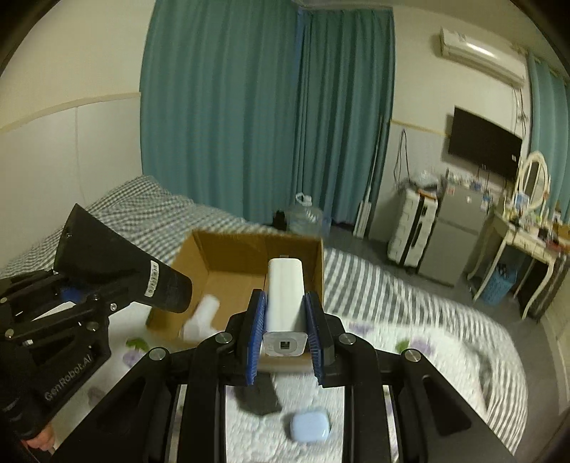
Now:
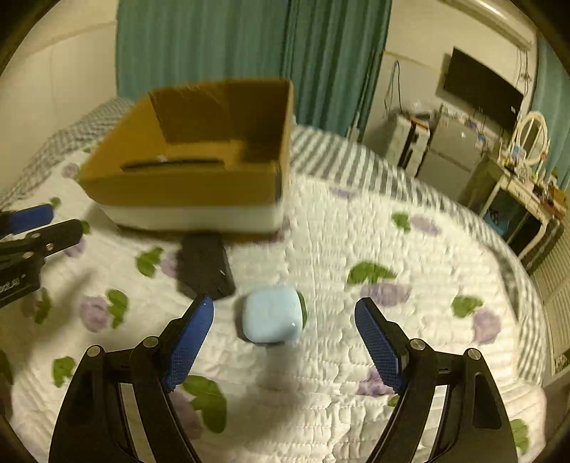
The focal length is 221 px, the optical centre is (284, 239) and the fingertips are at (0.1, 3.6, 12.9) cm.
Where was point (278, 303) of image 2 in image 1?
[314, 422]
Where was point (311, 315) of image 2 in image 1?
[334, 424]
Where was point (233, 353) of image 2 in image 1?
[284, 449]
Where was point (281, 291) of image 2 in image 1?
[316, 415]
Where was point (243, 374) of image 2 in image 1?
[292, 461]
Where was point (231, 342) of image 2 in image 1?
[282, 442]
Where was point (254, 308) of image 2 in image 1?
[298, 426]
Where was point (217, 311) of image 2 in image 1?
[270, 422]
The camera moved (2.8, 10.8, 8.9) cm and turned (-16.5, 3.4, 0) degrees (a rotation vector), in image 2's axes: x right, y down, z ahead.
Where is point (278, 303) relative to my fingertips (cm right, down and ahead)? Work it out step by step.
Match in image 1: (314, 422)
Lens distortion: too large to triangulate
Depth by eye ≈ 16.9 cm
Right of the camera ≈ -0.5 cm
Down from the camera ≈ 5.1 cm
Offset = (right, down, depth) − fingertips = (-0.5, 5.1, 16.9) − (0.1, 3.6, 12.9) = (-0.6, 1.5, 4.0) cm
Between the fingers? no
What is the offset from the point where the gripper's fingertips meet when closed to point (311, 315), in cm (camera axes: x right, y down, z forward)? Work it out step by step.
Match in image 1: (334, 424)
Lens distortion: too large to triangulate
Depth by eye ≈ 17.4 cm
Right of the camera ≈ 2.2 cm
Down from the camera ≈ 6.3 cm
Offset = (right, down, depth) − fingertips = (2.2, 6.3, 17.4) − (0.1, 3.6, 12.9) = (2.1, 2.7, 4.5) cm
Between the fingers? no
